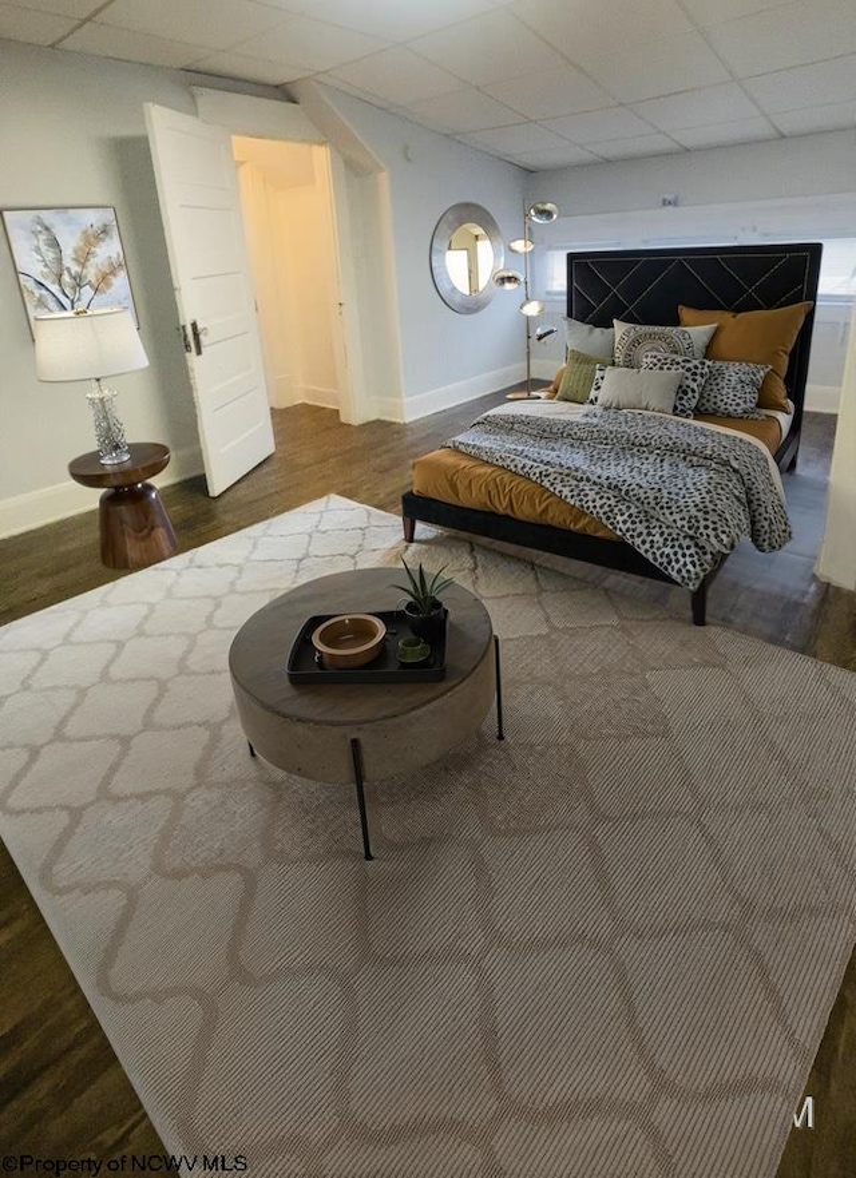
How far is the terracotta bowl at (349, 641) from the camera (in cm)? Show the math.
Edges: (312, 638), (385, 638)
True size ≈ 20.5 cm
Apparent size = 385 − 312 = 73 px
Focal length ≈ 710 px
Distance = focal length × true size ÷ apparent size = 710 × 20.5 ÷ 73 = 199.4 cm
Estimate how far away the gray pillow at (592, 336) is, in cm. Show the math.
Edges: (565, 334), (613, 345)
True size ≈ 31.2 cm
Apparent size = √((613 − 565)² + (345 − 334)²) = 49 px
Distance = focal length × true size ÷ apparent size = 710 × 31.2 ÷ 49 = 452.1 cm
